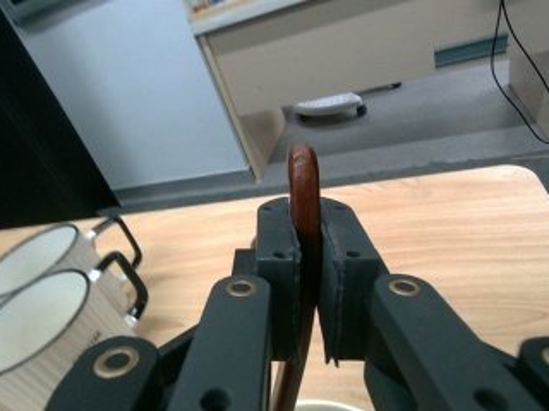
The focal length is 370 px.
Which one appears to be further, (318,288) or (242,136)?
(242,136)

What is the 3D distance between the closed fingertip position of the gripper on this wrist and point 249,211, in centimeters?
33.4

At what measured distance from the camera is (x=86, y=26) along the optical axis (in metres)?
1.426

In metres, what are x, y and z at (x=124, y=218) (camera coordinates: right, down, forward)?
(-0.214, 0.018, 0.527)

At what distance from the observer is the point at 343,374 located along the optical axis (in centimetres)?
24.9

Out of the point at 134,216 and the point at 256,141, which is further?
the point at 256,141

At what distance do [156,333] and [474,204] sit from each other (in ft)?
1.013

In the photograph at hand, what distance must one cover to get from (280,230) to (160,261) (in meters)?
0.356

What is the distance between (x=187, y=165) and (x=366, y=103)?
99.4cm

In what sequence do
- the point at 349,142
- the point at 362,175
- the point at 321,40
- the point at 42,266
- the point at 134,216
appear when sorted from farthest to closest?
the point at 349,142, the point at 362,175, the point at 321,40, the point at 134,216, the point at 42,266

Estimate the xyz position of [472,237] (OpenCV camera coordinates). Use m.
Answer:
(0.164, 0.026, 0.310)

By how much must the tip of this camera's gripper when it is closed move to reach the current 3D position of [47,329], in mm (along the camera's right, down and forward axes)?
(-181, 89, 168)

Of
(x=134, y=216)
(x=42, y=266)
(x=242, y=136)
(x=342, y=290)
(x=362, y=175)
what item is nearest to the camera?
(x=342, y=290)

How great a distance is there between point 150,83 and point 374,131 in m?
1.009

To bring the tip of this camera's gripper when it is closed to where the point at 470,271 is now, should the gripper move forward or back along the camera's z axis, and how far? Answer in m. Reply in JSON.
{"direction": "forward", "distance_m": 0.171}

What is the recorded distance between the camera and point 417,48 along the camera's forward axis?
1.246 m

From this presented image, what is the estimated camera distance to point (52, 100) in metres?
1.354

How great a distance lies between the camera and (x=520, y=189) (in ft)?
1.107

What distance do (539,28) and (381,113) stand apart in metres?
0.776

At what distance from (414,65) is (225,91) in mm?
707

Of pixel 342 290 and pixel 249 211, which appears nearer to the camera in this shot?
pixel 342 290

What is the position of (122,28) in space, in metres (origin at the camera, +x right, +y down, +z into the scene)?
(-0.580, -0.678, 1.406)

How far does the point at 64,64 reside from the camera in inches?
60.70

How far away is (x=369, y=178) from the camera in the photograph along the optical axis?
4.719 feet

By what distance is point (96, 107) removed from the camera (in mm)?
1645

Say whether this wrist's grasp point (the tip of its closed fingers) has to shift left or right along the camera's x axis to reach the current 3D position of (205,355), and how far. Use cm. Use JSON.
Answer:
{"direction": "left", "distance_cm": 1.8}

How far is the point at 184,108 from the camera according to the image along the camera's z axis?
156.6 centimetres
